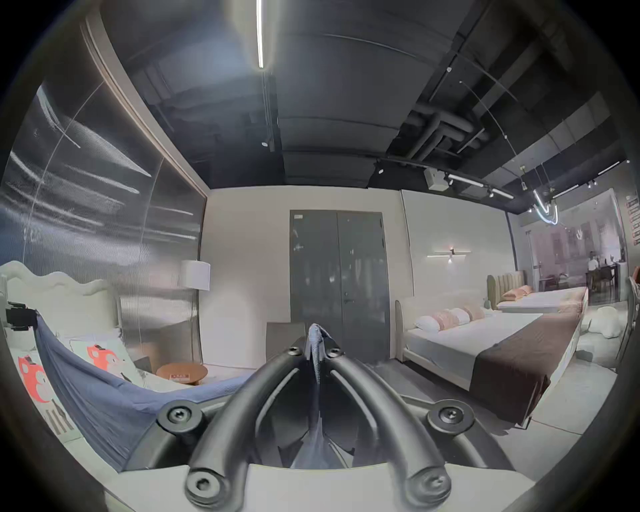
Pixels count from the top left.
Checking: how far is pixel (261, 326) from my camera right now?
7.9 feet.
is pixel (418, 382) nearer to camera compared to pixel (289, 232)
Yes.
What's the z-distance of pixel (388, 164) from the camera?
10.3 feet.
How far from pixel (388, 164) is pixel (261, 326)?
11.4 feet.
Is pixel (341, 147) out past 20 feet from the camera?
No.
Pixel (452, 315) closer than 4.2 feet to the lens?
No.
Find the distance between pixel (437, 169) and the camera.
7.3 feet.
